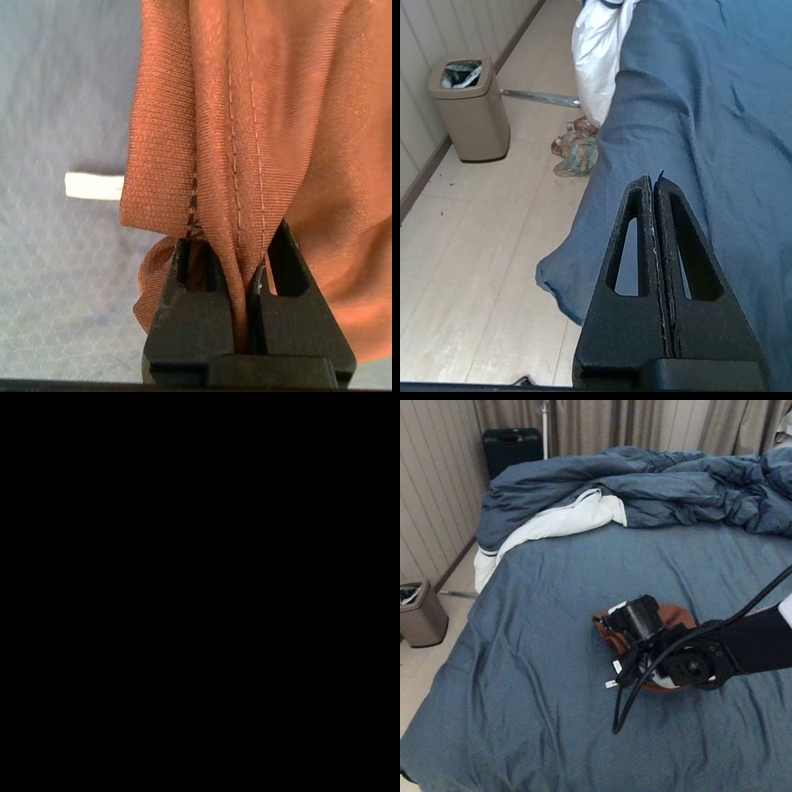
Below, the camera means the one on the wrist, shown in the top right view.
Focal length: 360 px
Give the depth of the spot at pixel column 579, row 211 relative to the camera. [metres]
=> 0.433 m
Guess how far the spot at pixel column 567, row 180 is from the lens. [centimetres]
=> 115.4 cm
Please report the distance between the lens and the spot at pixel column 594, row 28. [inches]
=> 35.0 in
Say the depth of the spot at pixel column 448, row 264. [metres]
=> 0.979 m
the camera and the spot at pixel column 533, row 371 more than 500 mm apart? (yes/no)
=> yes
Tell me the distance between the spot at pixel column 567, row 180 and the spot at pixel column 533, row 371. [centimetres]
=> 56.8 cm
